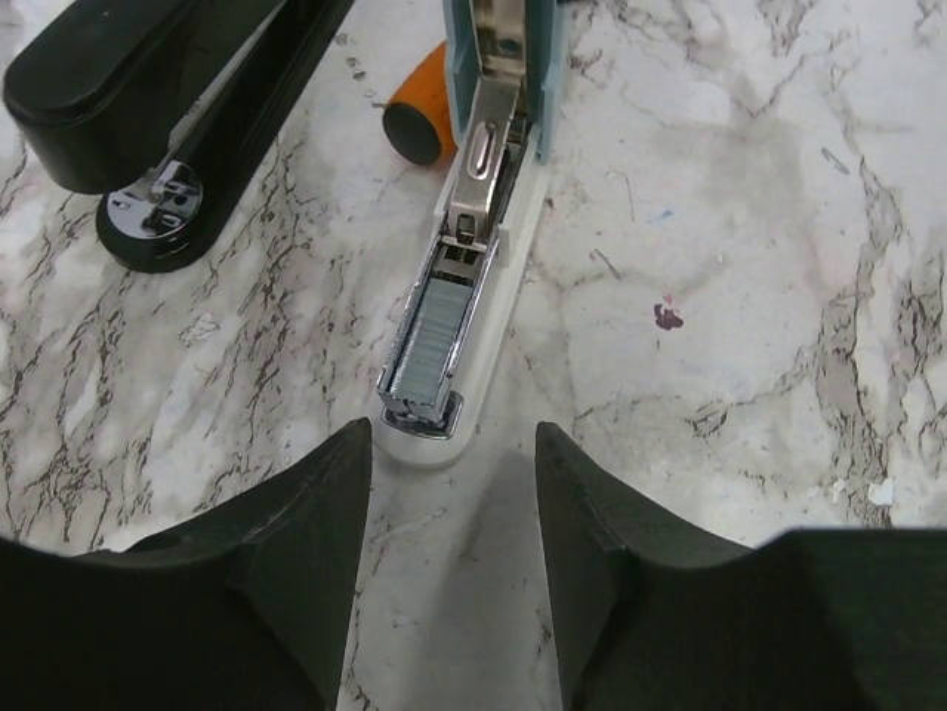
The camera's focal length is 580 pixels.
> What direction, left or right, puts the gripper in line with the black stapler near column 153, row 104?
left
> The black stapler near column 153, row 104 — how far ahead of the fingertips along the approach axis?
about 6.3 centimeters
